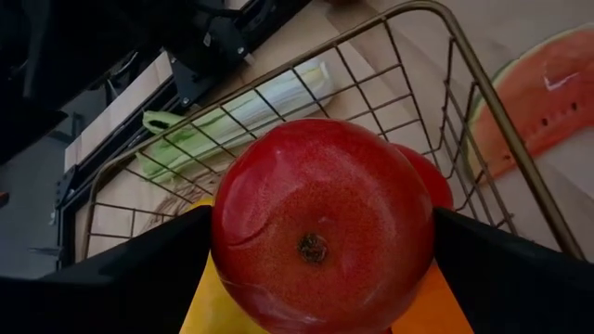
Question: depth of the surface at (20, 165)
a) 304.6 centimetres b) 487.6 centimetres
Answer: a

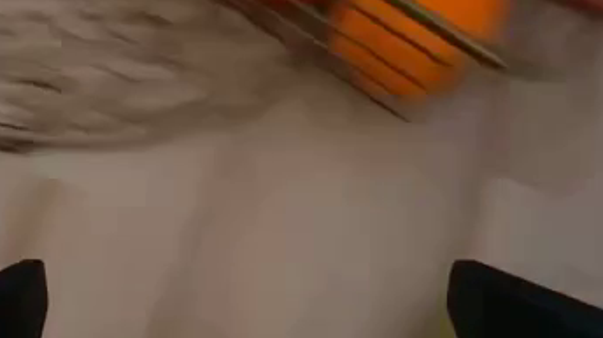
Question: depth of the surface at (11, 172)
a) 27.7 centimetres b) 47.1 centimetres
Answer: a

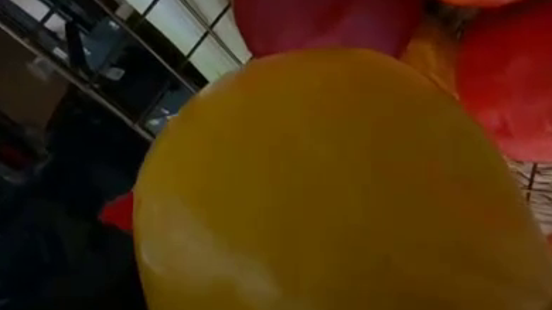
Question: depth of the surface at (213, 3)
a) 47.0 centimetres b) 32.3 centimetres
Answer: b

